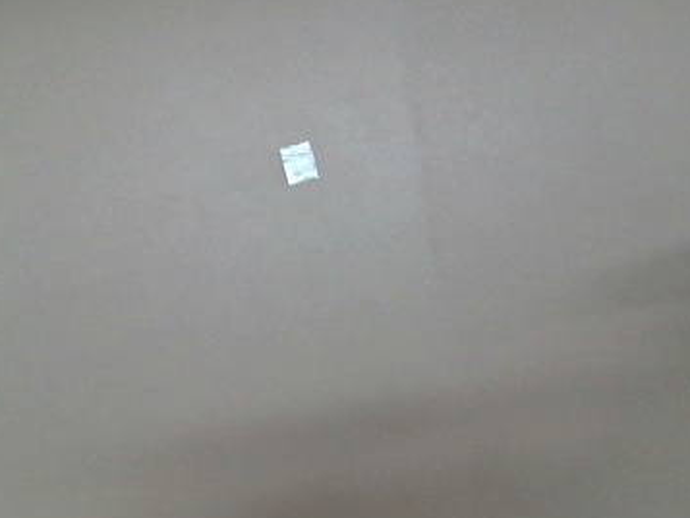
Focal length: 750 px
Looking through the camera, the surface at (258, 6) is about 23 inches away.
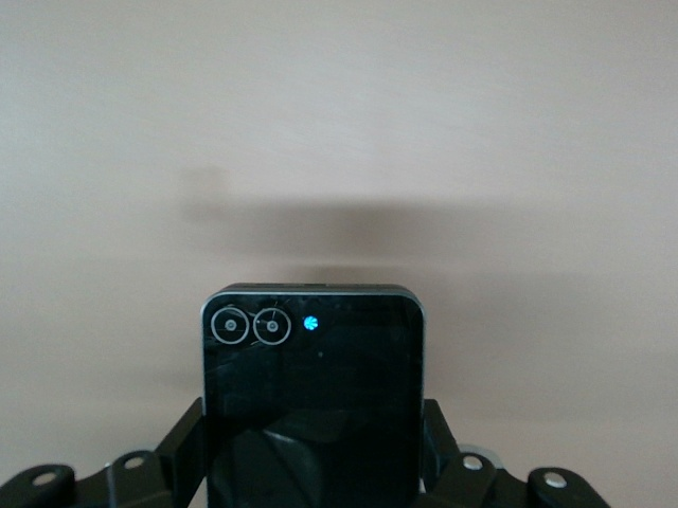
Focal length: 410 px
Looking through the camera, the surface at (206, 428) is about 5 inches away.
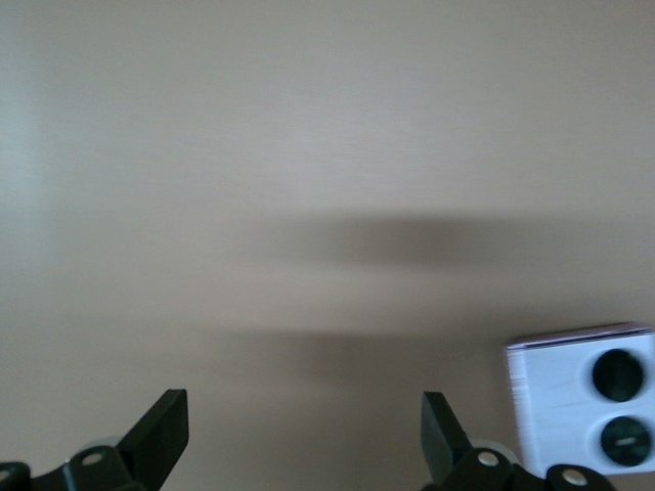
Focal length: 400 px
Looking through the camera, the surface at (603, 361) is about 9 inches away.
